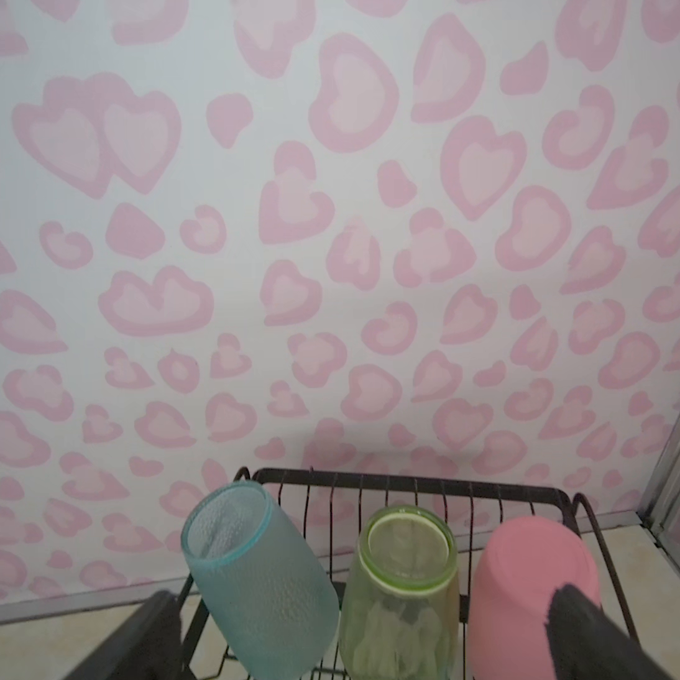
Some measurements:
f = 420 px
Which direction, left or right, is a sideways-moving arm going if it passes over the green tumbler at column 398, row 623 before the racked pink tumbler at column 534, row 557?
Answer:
right
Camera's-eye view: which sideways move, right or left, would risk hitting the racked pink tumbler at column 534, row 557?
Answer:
right
